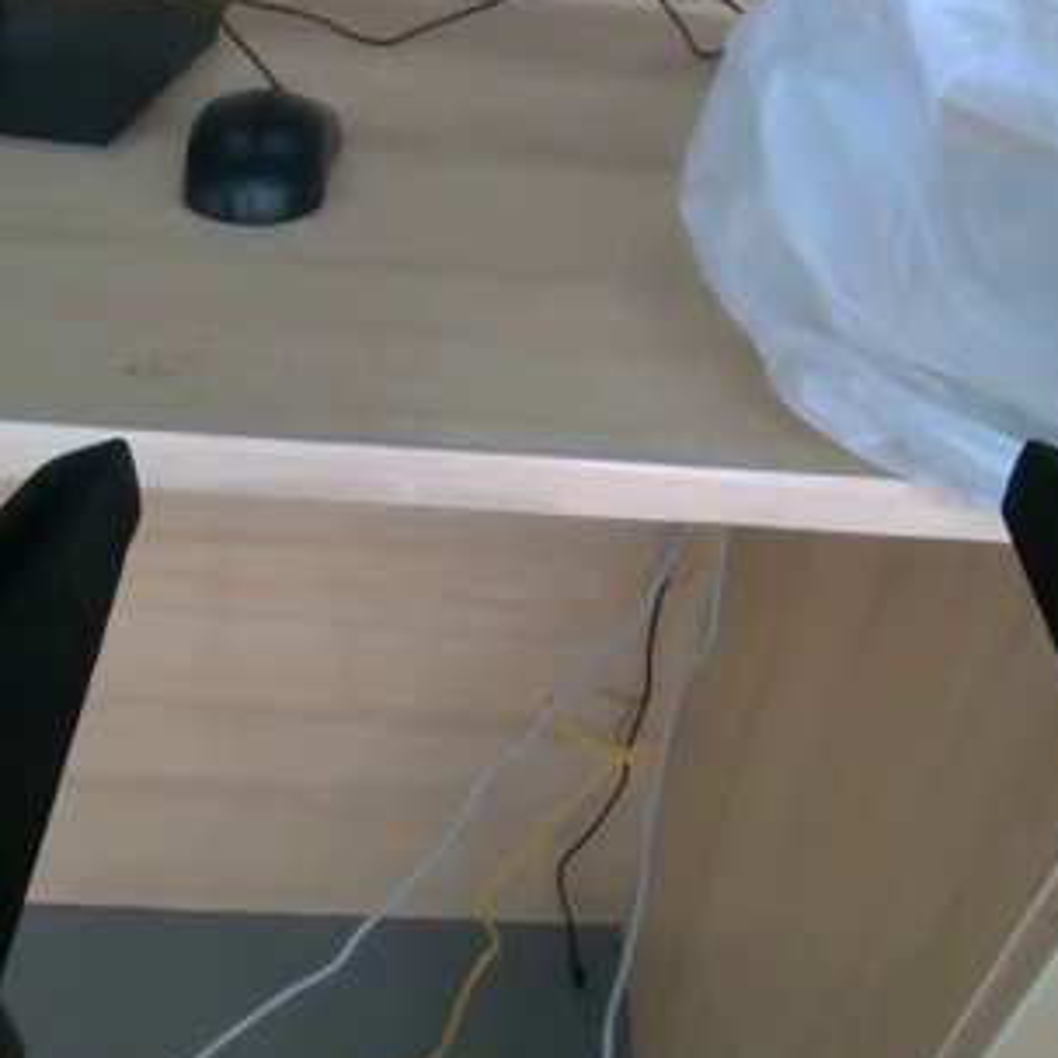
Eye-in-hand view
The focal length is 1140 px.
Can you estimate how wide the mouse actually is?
Around 0.052 m.
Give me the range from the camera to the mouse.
Around 0.395 m.
